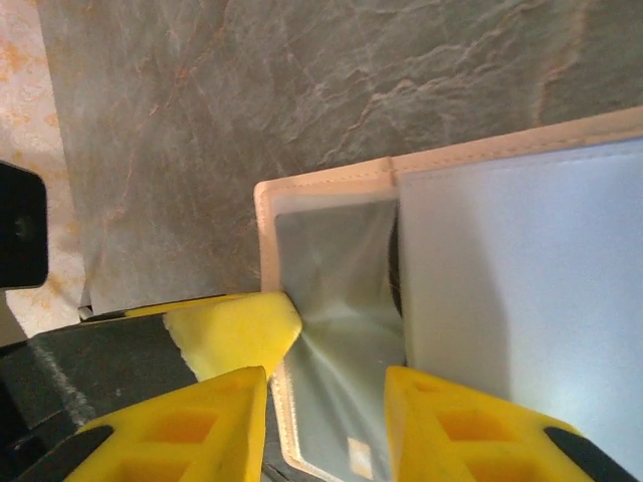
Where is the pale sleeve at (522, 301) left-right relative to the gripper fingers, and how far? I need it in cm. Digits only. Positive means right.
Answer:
3.7
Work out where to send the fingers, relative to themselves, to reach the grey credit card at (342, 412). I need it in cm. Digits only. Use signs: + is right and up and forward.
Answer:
0.5, -3.0, 1.8
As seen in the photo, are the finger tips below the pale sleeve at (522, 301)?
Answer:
yes
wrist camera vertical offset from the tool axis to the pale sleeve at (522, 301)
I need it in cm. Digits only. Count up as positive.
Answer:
2.9
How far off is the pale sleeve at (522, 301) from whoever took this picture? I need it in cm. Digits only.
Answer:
7.5
